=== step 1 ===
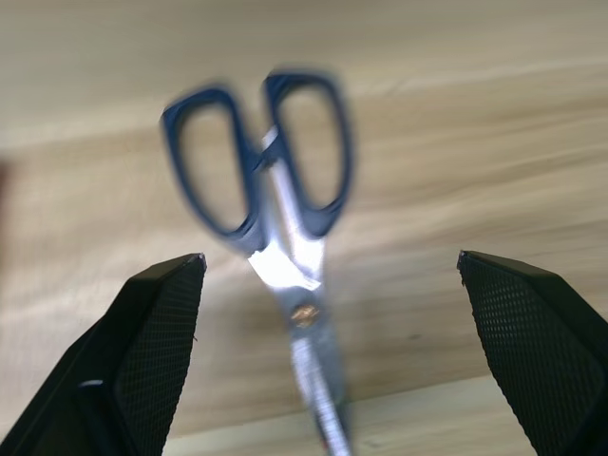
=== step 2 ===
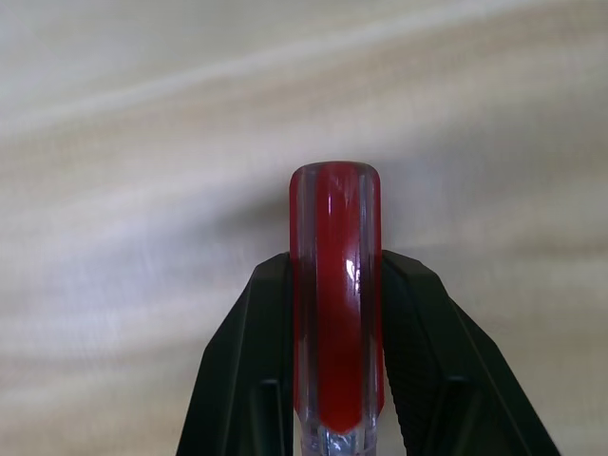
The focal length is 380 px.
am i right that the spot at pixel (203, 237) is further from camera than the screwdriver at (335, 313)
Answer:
yep
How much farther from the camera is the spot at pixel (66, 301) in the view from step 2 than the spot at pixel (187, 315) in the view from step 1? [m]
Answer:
0.028 m
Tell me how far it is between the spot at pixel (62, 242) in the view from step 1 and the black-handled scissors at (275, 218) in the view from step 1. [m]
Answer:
0.095 m
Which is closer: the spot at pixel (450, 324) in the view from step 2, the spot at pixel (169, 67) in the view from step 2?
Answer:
the spot at pixel (450, 324) in the view from step 2
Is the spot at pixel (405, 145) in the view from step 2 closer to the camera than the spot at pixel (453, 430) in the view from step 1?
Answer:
yep
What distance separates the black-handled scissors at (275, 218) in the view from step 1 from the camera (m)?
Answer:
0.168 m
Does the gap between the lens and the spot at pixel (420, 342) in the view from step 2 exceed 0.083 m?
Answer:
nope
